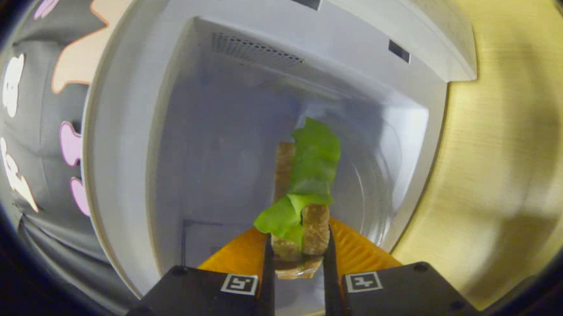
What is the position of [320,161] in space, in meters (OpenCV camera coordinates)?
(0.025, 0.003, 0.129)

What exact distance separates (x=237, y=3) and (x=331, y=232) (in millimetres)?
150

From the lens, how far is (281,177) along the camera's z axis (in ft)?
0.450

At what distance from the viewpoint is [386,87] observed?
0.397ft

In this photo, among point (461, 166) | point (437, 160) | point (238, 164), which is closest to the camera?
point (461, 166)

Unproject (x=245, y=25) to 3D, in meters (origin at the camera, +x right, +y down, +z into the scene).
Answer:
(-0.019, -0.071, 0.078)

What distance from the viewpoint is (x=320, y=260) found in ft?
0.335

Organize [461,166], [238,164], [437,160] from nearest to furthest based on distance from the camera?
[461,166]
[437,160]
[238,164]

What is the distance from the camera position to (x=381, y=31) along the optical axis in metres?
0.099

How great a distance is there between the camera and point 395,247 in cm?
17.6

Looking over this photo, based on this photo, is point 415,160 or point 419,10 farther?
point 415,160

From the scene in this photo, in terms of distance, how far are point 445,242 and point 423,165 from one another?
0.089m

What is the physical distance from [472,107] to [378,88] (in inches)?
4.13

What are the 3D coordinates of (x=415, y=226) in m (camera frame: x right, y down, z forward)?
(0.130, 0.082, 0.162)

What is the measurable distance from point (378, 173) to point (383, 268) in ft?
0.391

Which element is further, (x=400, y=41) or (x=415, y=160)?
(x=415, y=160)

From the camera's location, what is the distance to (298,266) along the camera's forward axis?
106mm

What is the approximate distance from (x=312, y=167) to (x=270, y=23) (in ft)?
0.321

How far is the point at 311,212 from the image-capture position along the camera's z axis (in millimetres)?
113

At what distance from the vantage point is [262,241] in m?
0.111

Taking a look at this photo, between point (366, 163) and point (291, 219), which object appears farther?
point (366, 163)

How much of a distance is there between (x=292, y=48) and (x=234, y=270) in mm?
134

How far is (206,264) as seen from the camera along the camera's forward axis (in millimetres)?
85
